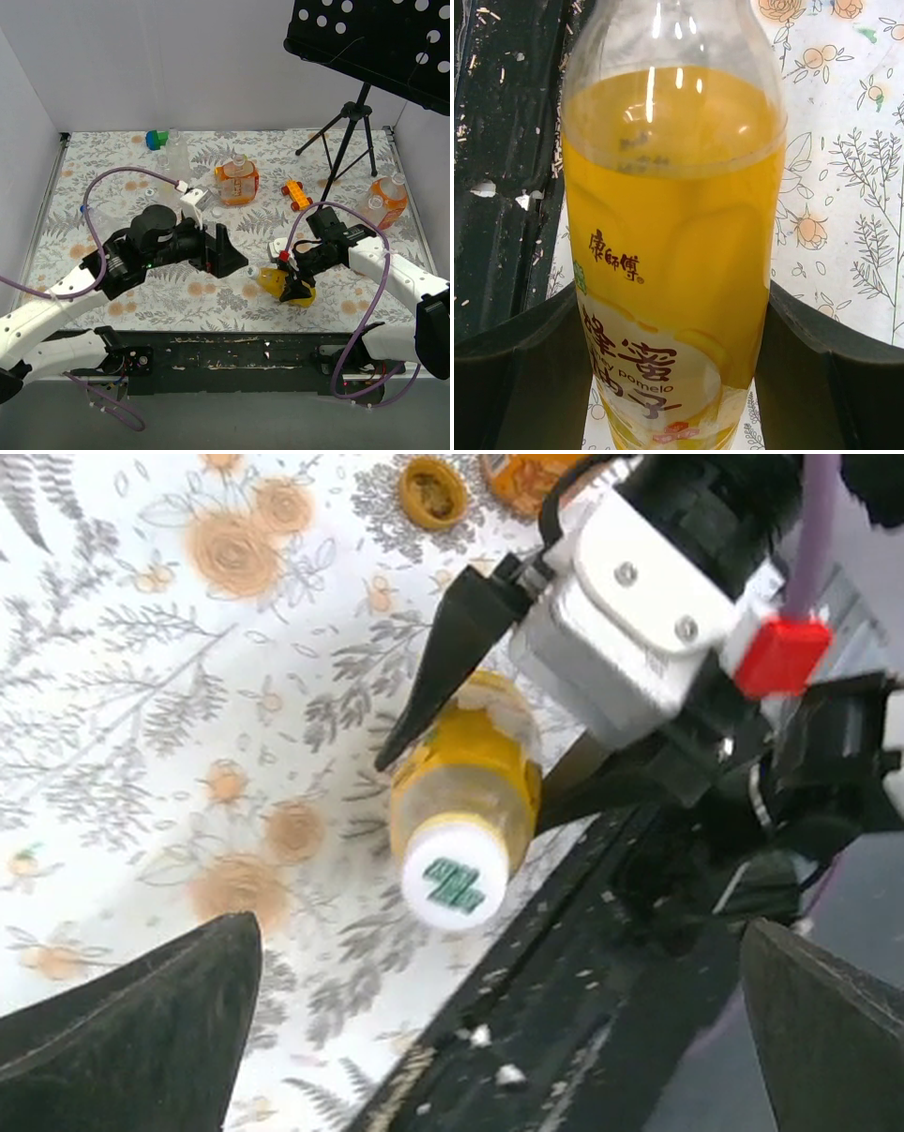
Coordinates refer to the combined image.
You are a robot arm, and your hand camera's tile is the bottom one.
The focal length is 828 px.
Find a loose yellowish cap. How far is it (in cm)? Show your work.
Location: (423, 487)
Opposite edges: (431, 456), (431, 531)
Apparent size = 531 - 456 = 75 px
Physical size ≈ 4.5 cm
Distance = focal length × physical size / apparent size = 828 × 4.5 / 75 = 49.7 cm
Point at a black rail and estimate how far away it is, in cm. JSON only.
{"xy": [545, 1023], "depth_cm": 45.4}
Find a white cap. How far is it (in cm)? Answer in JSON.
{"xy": [454, 877], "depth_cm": 22.7}
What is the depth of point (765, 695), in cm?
20.0
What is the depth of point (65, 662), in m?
0.354
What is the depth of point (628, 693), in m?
0.198
